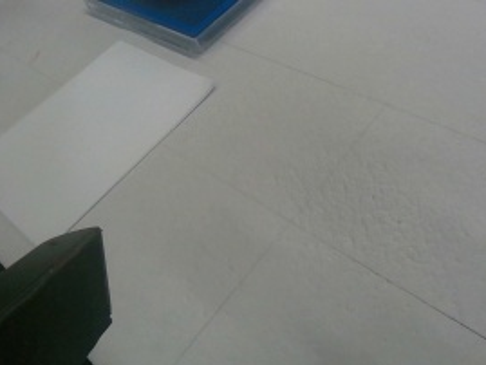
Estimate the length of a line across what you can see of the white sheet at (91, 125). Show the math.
True size ~ 14.4 cm
Edge pixels: (2, 212), (159, 60)
Apparent size = sqrt((159 - 2)**2 + (212 - 60)**2) = 219 px
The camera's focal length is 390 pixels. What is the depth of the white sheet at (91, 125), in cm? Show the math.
Depth = focal length * true size / apparent size = 390 * 14.4 / 219 = 25.6 cm
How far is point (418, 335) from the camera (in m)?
0.16
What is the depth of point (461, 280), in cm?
16.7
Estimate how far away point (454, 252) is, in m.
0.17
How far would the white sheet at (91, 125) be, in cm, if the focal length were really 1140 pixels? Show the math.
Depth = focal length * true size / apparent size = 1140 * 14.4 / 219 = 75.0 cm
